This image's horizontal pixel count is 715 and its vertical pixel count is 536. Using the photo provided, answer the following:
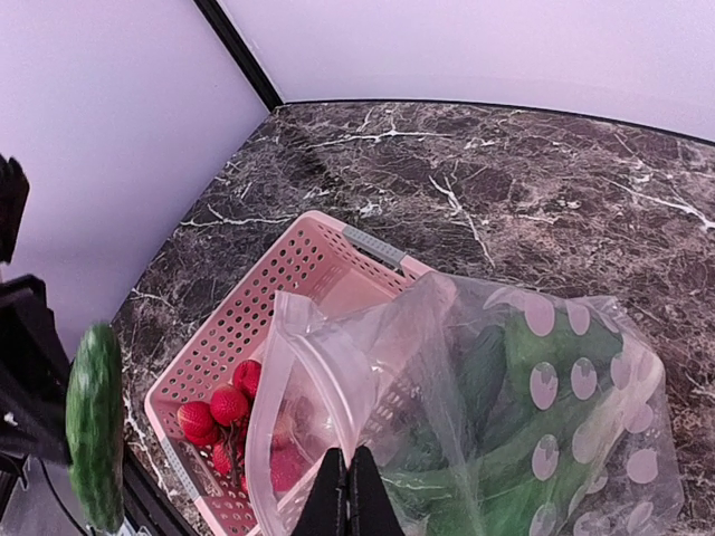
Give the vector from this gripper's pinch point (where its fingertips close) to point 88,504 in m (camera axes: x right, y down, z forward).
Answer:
(-0.116, 0.053, 0.028)

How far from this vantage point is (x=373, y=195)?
51.9cm

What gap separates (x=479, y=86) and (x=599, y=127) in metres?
0.20

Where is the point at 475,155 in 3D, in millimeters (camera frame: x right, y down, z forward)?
(174, -153, 484)

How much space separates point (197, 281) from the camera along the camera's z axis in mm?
575

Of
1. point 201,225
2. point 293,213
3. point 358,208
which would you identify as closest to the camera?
point 358,208

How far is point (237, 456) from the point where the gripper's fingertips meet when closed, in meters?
0.26

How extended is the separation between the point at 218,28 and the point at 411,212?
1.991 ft

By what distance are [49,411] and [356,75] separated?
0.70 metres

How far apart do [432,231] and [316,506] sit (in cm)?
40.5

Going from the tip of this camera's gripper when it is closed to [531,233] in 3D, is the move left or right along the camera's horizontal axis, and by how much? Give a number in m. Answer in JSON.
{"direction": "right", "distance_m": 0.203}

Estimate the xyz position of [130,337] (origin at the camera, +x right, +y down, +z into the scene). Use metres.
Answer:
(-0.370, 0.118, 0.576)

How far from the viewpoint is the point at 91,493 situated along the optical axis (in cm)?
12.5

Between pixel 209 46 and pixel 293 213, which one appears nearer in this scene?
pixel 293 213

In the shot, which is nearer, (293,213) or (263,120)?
(293,213)

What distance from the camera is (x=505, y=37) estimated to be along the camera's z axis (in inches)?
17.28

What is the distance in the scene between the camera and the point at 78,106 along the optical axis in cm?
52.5

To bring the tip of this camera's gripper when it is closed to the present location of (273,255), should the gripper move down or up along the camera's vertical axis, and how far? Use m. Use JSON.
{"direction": "up", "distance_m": 0.067}

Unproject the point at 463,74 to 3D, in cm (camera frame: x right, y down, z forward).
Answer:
(18.4, -30.8, 53.4)

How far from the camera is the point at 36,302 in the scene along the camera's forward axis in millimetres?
155

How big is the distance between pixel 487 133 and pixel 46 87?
0.73 meters

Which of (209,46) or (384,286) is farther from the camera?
(209,46)

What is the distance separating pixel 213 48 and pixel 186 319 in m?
0.58

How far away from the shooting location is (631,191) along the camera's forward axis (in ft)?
1.17

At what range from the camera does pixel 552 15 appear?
1.211 ft

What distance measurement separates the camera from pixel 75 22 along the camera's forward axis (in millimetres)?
463

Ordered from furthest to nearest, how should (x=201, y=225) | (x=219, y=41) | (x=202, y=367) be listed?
(x=219, y=41) → (x=201, y=225) → (x=202, y=367)
